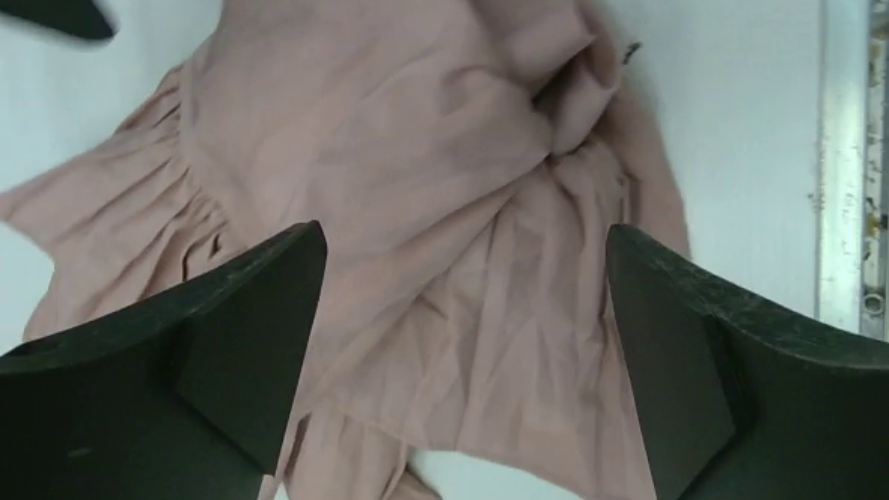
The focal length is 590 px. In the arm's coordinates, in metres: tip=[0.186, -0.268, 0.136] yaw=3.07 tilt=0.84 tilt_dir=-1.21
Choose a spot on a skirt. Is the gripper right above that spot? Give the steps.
Skirt: pixel (392, 101)
Going straight down, the gripper lands at: (581, 173)
Offset right in the picture ≈ -0.064 m
Offset up in the picture ≈ 0.030 m
Picture right, in the arm's axes = (cos(yaw), sin(yaw)) = (cos(3.07), sin(3.07)) = (-0.997, 0.072)
Picture up, in the arm's axes = (-sin(yaw), cos(yaw)) = (-0.072, -0.997)
Move = offset right × picture right + offset up × picture up = -0.064 × (-0.997, 0.072) + 0.030 × (-0.072, -0.997) = (0.062, -0.035) m
New position = tip + move = (0.186, -0.268) + (0.062, -0.035) = (0.248, -0.303) m
Length of the move = √(0.062² + (-0.035)²) = 0.071 m
Lined up (within 0.02 m)? 0.071 ≥ 0.02, so no
